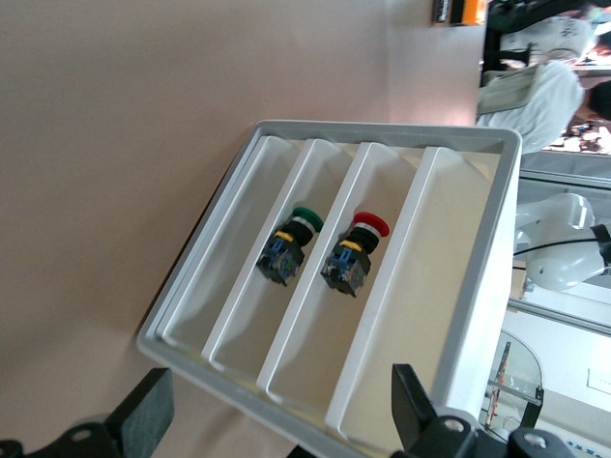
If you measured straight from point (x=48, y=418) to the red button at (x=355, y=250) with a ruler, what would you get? About 30.5 cm.
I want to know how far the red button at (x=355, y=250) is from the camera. Roughly 34.1 cm from the viewpoint.
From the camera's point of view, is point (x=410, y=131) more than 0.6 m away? no
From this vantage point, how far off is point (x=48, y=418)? Roughly 32.1 cm from the viewpoint.
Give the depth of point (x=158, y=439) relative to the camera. I'd say 13.5 cm.
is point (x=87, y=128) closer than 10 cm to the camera no
